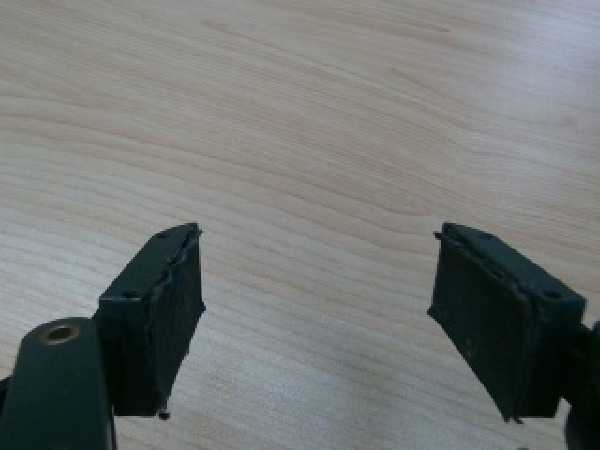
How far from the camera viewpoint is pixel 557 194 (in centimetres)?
18.7

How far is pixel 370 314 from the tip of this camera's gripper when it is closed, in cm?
4.7

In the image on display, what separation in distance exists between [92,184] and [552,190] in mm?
202

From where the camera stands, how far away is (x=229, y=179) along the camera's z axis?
0.175 meters

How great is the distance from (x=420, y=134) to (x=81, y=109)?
0.542ft

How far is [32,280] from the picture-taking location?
0.141 metres

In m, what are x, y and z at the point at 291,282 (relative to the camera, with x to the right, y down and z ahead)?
(-0.003, 0.021, 0.150)

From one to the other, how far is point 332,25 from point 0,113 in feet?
0.618

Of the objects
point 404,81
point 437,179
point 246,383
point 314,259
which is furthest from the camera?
point 404,81

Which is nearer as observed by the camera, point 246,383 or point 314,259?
point 246,383

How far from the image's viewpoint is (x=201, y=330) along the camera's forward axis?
13.7cm

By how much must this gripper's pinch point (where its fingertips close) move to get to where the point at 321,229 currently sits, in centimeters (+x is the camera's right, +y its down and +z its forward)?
(0.4, -0.5, 5.2)

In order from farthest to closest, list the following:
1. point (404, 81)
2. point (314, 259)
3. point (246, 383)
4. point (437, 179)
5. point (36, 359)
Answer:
point (404, 81)
point (437, 179)
point (314, 259)
point (246, 383)
point (36, 359)

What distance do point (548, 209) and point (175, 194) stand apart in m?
0.161

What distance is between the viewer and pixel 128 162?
176 mm

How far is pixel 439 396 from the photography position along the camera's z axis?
0.433 feet

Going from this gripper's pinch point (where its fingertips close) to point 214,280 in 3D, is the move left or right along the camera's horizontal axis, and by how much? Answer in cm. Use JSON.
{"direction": "left", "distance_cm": 3.6}

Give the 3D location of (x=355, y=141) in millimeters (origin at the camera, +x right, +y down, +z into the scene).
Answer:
(26, -40, 195)

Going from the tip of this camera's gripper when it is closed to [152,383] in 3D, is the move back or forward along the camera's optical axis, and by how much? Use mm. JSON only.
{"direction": "back", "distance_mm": 41}

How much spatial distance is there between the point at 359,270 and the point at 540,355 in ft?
0.291

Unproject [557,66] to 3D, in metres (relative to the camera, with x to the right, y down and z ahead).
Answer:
(0.152, -0.094, 0.245)

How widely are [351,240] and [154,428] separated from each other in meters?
0.094

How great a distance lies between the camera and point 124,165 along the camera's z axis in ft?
0.573

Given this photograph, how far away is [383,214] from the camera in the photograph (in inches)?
6.75

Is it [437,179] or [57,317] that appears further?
[437,179]

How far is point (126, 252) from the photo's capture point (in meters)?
0.151

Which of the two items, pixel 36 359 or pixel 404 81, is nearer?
pixel 36 359
